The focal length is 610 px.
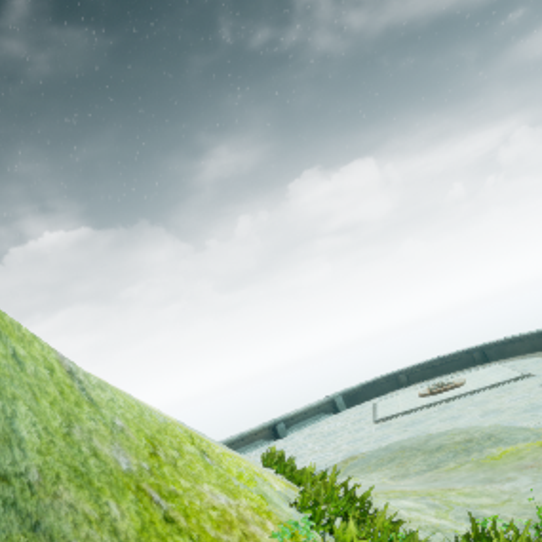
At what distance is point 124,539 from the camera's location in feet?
14.1

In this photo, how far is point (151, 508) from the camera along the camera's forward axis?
4.72 m

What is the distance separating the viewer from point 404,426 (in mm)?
20797

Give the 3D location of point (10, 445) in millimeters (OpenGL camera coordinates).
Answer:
(-2038, -1375, -4464)

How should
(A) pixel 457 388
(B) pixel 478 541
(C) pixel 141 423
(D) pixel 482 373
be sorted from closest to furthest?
(C) pixel 141 423 → (B) pixel 478 541 → (A) pixel 457 388 → (D) pixel 482 373

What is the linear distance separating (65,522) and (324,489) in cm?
298

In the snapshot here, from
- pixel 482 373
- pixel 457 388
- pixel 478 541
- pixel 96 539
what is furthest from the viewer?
pixel 482 373

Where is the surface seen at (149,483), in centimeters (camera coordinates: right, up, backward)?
(-104, -180, -494)

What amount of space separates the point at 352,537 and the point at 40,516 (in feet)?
9.70

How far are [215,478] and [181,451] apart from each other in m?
0.41

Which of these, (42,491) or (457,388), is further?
(457,388)

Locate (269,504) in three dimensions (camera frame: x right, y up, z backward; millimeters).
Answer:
(-55, -2245, -5766)

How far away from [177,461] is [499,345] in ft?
87.4

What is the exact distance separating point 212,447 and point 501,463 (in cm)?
693

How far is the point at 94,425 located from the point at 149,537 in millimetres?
1169

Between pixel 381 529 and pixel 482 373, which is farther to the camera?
pixel 482 373

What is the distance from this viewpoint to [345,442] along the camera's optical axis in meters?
21.5

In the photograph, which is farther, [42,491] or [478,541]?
[478,541]

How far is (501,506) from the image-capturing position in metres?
8.58

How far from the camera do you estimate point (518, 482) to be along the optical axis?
31.9 ft

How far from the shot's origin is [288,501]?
5892 mm

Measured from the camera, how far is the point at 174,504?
488cm

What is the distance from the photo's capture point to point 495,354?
29.9 metres
